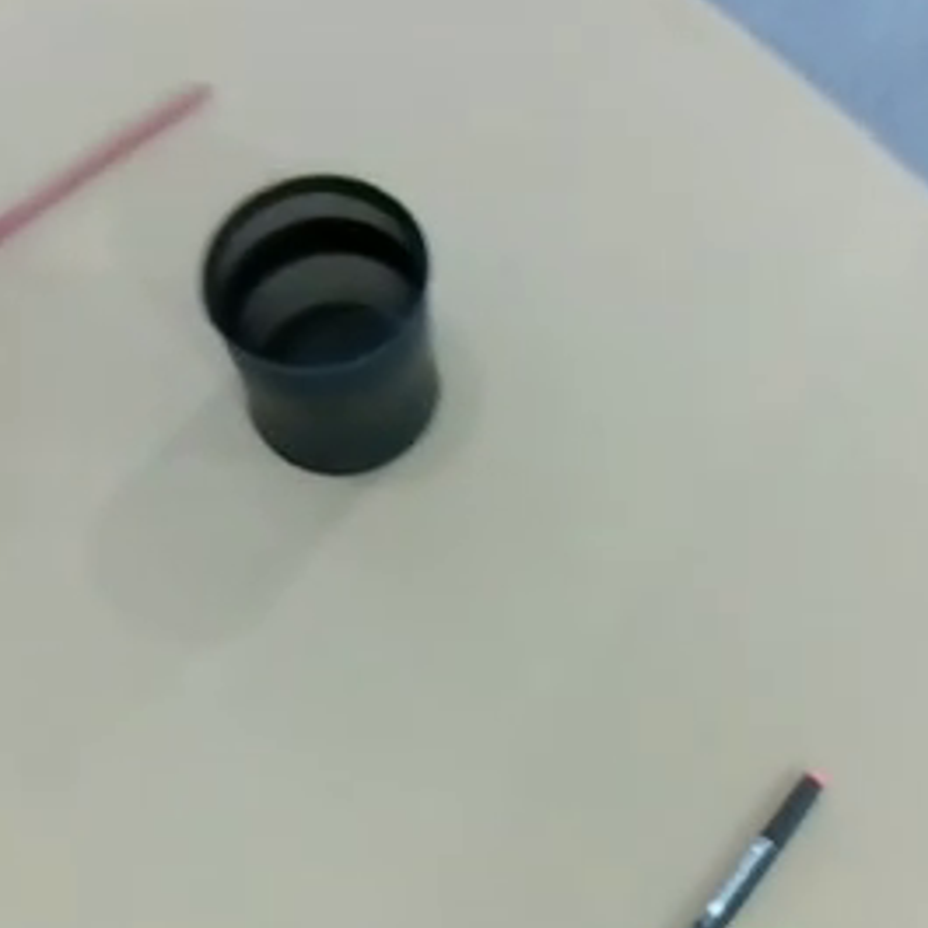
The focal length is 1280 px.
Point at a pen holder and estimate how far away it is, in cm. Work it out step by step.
Position in the image: (313, 271)
Opposite edges: (279, 187), (392, 459)
Span in the image = sqrt((392 - 279)^2 + (459 - 187)^2) = 295 px
Actual span: about 11.7 cm
Depth = focal length * actual span / span in the image = 1280 * 11.7 / 295 = 50.8 cm
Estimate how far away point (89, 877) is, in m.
0.491
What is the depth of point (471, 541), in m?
0.512
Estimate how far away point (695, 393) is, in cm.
52.1
